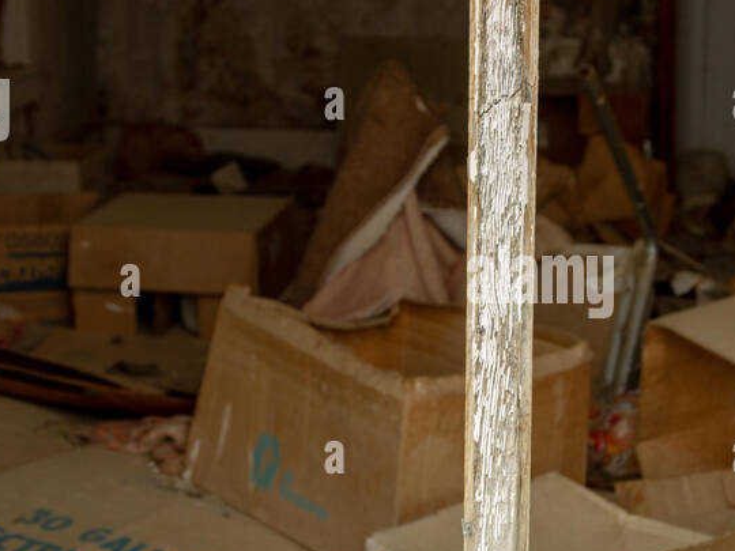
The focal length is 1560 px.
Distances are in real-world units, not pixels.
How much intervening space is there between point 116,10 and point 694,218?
2.77m

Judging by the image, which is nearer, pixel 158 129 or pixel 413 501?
pixel 413 501

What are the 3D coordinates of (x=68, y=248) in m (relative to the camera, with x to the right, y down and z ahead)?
(-0.93, -0.08, 5.03)

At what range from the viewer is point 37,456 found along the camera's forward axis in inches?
150

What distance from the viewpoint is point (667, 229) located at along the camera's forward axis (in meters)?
6.24

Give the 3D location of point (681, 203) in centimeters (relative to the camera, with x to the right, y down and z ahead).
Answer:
(134, -31, 660)

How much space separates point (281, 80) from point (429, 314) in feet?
12.4

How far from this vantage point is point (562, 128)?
21.5 feet

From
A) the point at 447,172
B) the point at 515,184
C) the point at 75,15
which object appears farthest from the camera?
the point at 75,15

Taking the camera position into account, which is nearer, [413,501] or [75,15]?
[413,501]

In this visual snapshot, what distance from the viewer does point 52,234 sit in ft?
16.7

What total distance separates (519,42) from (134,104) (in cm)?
582

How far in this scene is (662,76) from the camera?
6.70m

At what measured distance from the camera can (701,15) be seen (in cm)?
677

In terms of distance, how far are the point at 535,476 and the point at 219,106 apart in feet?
14.6

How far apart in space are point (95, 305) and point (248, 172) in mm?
1936

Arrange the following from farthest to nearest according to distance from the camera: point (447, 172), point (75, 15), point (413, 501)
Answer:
point (75, 15)
point (447, 172)
point (413, 501)

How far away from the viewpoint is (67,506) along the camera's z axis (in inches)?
134

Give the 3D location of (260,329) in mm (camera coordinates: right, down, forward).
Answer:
(-224, 116, 3356)

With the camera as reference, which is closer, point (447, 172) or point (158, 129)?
point (447, 172)

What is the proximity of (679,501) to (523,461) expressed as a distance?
5.20 feet

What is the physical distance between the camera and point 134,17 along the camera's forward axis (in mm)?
7237

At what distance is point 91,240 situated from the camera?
489cm
